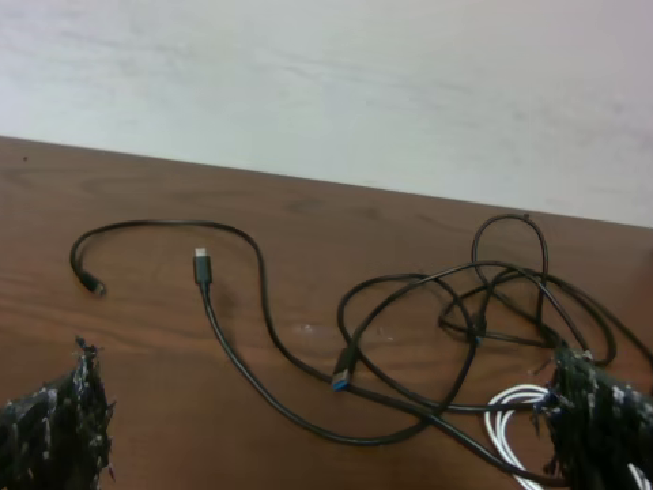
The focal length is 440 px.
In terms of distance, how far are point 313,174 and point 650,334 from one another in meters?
0.422

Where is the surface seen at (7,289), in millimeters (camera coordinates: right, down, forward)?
(-249, 34, 337)

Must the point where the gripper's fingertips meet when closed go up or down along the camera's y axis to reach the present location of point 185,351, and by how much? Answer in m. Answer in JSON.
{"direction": "down", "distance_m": 0.041}

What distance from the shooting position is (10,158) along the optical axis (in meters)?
0.521

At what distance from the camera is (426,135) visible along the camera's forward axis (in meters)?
0.587

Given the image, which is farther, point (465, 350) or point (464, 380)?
point (465, 350)

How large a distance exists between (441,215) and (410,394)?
31.8 centimetres

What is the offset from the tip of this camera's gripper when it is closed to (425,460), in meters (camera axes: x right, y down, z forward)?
(0.062, 0.097, 0.175)

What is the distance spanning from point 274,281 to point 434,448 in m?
0.193

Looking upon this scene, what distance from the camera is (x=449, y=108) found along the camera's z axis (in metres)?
0.569

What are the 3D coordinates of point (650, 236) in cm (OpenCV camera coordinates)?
(47.2, -1.3, 64.6)

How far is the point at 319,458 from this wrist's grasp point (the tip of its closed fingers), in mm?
188

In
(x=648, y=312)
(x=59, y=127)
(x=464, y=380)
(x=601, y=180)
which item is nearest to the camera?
(x=464, y=380)

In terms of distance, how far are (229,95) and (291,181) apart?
0.134 metres

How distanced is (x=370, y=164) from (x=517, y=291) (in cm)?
25.8

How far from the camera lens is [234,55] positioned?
529 mm

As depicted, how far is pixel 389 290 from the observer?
0.417m

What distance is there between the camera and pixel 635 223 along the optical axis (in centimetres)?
66.5

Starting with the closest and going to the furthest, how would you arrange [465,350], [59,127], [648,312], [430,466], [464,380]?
[430,466]
[464,380]
[465,350]
[648,312]
[59,127]

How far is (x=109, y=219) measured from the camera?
1.452 feet

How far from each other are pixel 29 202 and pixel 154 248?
0.516 ft

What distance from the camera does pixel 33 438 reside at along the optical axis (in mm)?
72

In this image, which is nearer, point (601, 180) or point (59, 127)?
point (59, 127)

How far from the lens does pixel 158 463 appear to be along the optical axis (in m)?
0.241

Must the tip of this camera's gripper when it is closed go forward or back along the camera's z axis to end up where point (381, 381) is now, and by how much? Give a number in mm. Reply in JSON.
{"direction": "forward", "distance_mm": 225}

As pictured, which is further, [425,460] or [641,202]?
[641,202]

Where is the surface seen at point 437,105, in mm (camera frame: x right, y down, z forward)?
(142, -179, 567)
